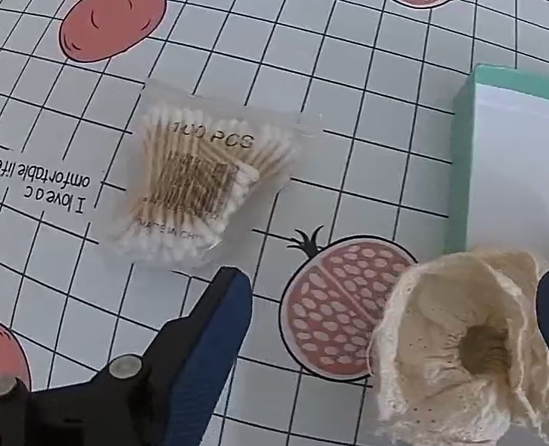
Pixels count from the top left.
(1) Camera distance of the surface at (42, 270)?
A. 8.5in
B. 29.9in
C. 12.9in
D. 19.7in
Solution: A.
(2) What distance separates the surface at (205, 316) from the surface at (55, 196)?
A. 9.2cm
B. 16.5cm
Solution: B.
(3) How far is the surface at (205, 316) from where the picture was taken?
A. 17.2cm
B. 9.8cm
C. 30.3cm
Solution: B.
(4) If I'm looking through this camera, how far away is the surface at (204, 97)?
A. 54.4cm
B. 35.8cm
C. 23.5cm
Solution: C.
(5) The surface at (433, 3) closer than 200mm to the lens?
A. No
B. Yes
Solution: A.
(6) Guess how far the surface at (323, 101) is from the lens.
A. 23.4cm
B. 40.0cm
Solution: A.
